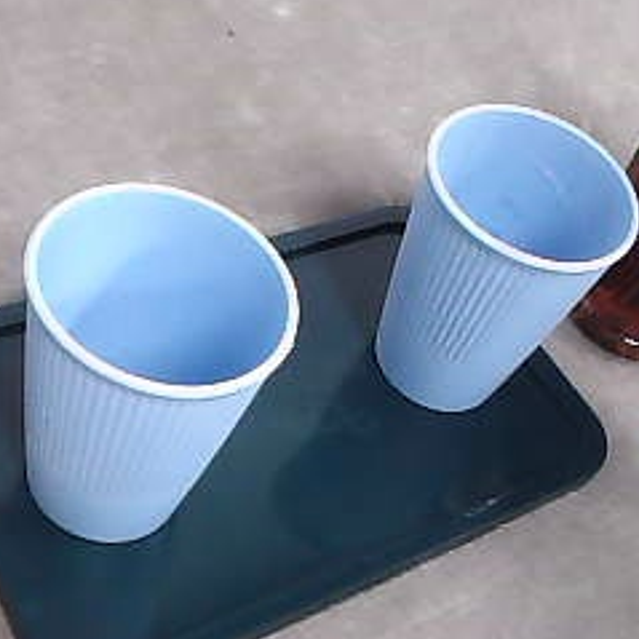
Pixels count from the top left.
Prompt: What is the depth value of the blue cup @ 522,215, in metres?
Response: I'd say 0.50 m.

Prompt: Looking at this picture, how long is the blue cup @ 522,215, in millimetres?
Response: 120 mm, roughly.

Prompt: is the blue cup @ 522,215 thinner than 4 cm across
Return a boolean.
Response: False

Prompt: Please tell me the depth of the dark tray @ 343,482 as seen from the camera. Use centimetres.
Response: 48 cm from the camera.

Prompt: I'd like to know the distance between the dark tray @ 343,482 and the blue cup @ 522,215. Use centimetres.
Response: The distance is about 13 cm.

